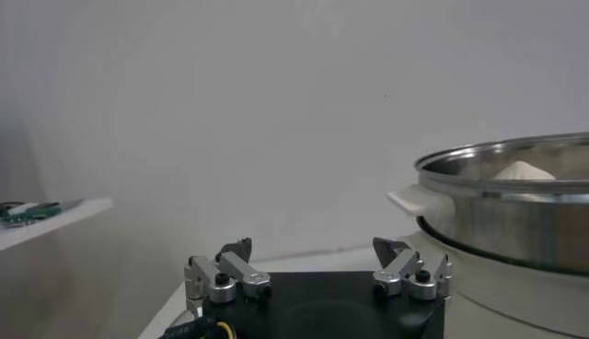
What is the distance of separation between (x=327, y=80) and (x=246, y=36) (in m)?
0.187

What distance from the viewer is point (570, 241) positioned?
0.219 meters

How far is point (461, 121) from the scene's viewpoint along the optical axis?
2.078 feet

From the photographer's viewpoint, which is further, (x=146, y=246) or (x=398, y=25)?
(x=146, y=246)

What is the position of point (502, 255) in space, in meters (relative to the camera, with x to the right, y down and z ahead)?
(0.174, 0.070, 0.254)

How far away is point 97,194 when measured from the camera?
0.684 m

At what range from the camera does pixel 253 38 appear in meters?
0.612

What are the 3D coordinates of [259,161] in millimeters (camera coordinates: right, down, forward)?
(-81, -23, 659)

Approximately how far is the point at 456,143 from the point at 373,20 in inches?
12.11

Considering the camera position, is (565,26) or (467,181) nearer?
(467,181)

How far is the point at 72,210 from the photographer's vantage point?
0.491 metres

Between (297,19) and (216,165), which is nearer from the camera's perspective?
(297,19)

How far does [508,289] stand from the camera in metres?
0.258

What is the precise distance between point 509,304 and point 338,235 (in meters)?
0.437

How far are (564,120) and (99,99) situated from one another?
0.987 meters

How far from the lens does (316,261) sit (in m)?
0.659

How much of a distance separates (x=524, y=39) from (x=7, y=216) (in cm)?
96.2

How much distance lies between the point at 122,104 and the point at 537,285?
0.735m

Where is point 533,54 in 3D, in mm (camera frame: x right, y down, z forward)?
(479, -238, 607)

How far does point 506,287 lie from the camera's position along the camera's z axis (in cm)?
25.9

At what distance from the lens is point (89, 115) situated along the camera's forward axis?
0.650m
